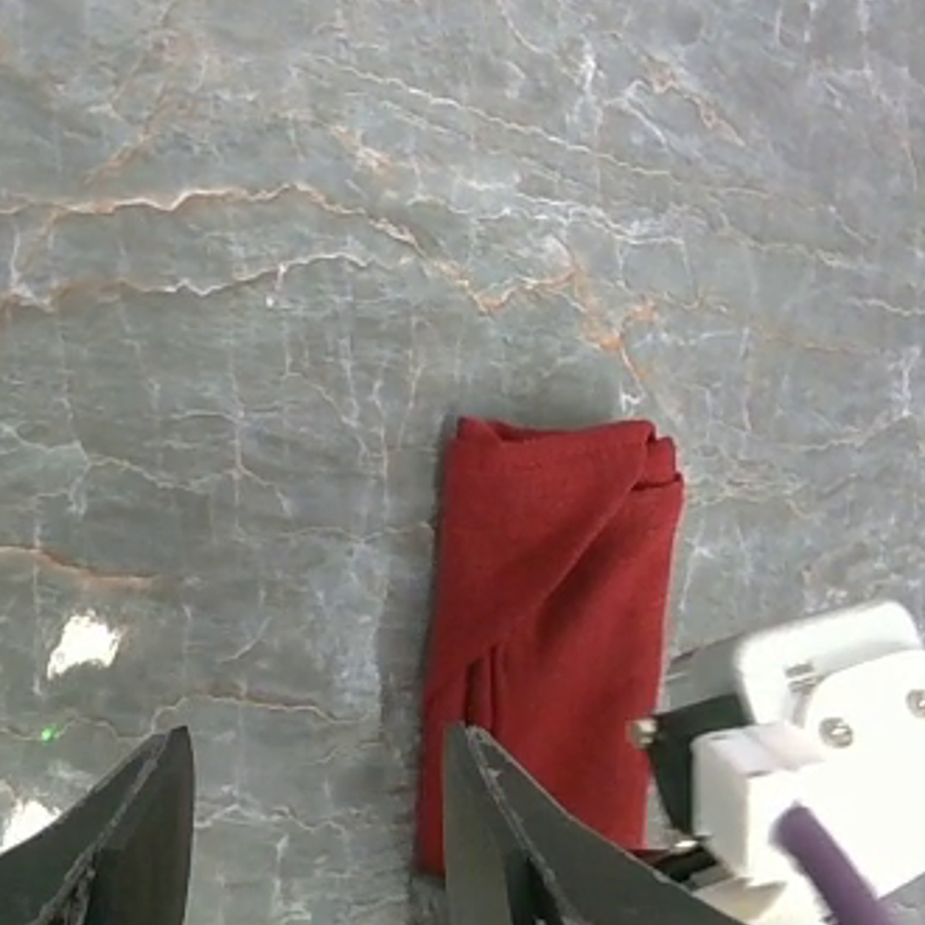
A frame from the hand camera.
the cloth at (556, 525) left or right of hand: Right
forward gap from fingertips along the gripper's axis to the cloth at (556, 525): 15.1 cm
